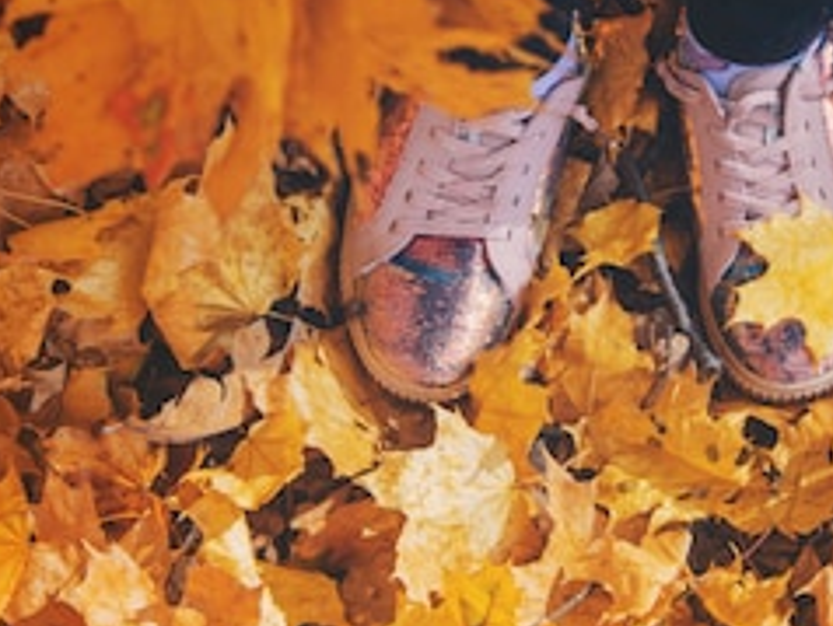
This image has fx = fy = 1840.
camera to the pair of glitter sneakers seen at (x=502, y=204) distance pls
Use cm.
That's 85.4 cm.

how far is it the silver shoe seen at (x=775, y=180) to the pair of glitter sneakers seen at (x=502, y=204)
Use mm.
~128 mm

